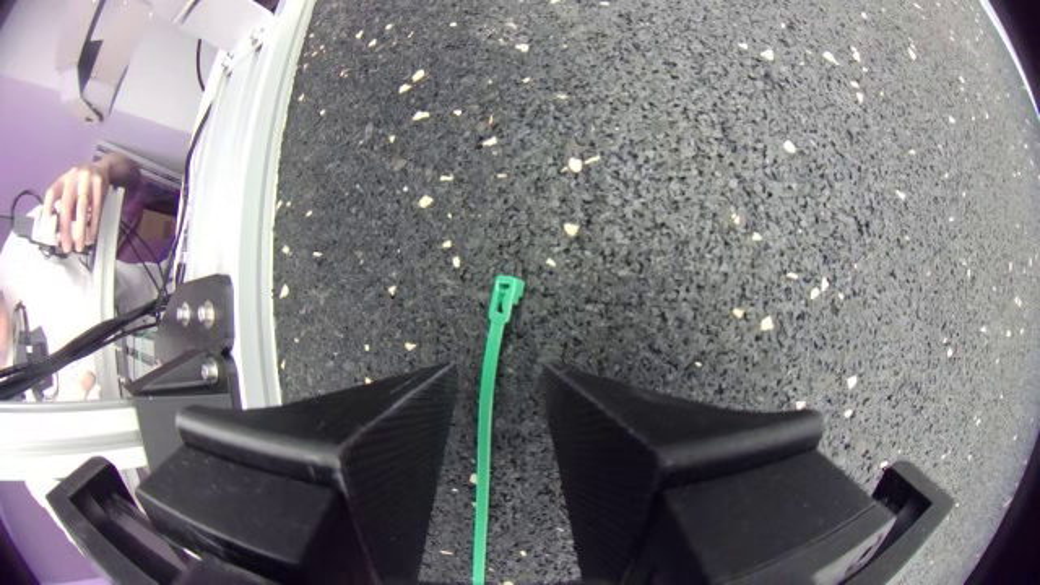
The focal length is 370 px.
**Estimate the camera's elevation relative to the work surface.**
11.5cm

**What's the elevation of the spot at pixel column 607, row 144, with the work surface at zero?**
0.0cm

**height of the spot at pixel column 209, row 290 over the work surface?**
3.2cm

